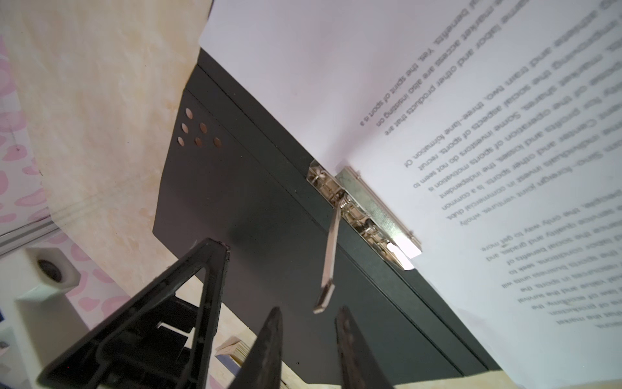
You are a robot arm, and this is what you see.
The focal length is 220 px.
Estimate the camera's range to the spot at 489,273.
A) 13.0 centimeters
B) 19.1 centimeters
A)
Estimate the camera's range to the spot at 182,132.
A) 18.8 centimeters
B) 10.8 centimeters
A)
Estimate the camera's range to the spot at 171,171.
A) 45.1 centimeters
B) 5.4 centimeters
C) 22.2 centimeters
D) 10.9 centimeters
C)
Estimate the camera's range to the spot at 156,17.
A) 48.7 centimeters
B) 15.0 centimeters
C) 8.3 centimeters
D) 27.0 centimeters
B)
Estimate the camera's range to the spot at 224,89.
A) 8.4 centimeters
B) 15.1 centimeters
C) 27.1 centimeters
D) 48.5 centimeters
B)
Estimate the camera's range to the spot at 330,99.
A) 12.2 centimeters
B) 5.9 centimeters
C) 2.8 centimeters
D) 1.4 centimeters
A)
